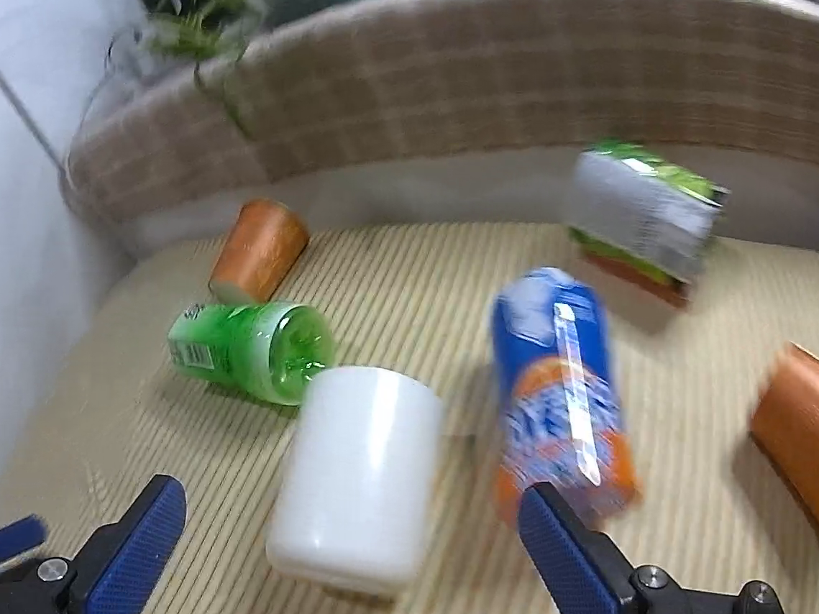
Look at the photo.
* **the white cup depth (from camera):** 0.166 m.
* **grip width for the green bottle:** 0.057 m.
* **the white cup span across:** 0.065 m.
